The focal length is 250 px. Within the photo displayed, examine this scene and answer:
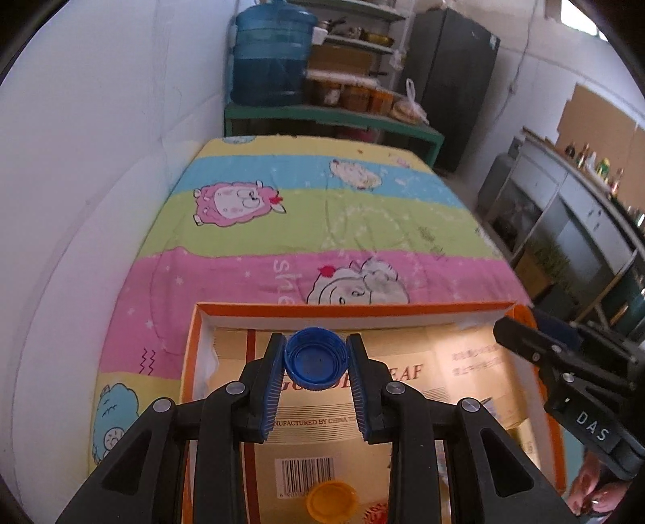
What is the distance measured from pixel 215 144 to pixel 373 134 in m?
1.650

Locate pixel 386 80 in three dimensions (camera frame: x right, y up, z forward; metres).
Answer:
(0.527, 1.498, 1.413)

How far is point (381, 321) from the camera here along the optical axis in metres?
0.192

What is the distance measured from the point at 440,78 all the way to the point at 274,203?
1892mm

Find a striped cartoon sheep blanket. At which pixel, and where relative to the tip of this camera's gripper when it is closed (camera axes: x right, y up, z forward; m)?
(323,218), offset (0.006, 0.105, 0.164)

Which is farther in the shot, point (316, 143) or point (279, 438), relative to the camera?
point (316, 143)

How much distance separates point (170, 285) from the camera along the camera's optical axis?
19.7cm

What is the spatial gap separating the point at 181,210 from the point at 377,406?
30.7 cm

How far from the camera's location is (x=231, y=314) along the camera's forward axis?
0.550ft

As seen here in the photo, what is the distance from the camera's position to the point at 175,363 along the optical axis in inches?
6.11

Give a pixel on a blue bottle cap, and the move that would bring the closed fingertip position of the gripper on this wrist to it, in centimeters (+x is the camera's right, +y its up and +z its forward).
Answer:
(317, 360), offset (0.0, -0.5, -1.8)

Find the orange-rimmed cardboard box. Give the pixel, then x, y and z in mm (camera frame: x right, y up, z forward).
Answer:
[355, 310], at (27, -25, 179)

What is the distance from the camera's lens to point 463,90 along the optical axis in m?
1.277

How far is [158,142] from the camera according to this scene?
0.251 meters

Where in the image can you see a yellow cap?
(331, 502)

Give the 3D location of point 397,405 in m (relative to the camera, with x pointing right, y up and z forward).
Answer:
(0.024, -0.039, 0.066)

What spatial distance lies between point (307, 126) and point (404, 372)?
58.72 inches

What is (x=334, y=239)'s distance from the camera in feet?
0.888

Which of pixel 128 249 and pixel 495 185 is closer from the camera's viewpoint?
pixel 128 249

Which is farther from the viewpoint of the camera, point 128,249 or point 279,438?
point 128,249

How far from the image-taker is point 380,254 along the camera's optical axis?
0.266 metres
